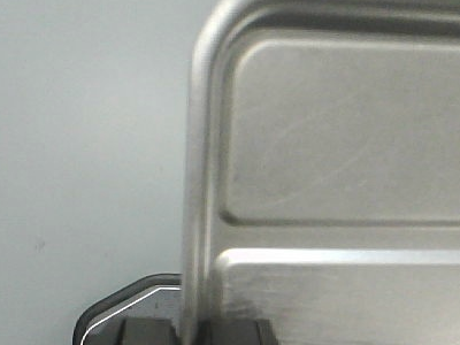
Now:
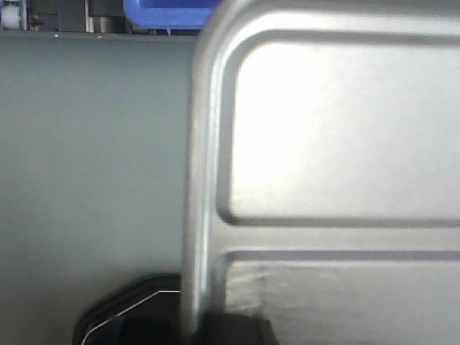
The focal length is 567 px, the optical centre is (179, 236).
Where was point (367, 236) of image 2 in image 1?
[369, 237]
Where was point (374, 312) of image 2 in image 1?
[375, 313]
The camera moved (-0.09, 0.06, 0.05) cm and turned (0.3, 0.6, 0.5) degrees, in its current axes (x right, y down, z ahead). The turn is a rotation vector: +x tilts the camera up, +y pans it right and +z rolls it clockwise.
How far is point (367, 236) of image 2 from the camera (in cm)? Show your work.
Same point in image 1: (369, 237)
Lens distortion: small
Corrected for the turn = (369, 237) rotated by (-0.3, -0.6, -0.5) degrees = (362, 238)
Parallax in x = 362 - 367 = -5 px, too small to triangulate
Depth ≈ 12.6 cm
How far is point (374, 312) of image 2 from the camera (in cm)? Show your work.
Same point in image 1: (375, 313)
Lens distortion: small
Corrected for the turn = (375, 313) rotated by (-0.3, -0.6, -0.5) degrees = (369, 314)
Parallax in x = 369 - 374 = -5 px, too small to triangulate
Depth ≈ 13.1 cm
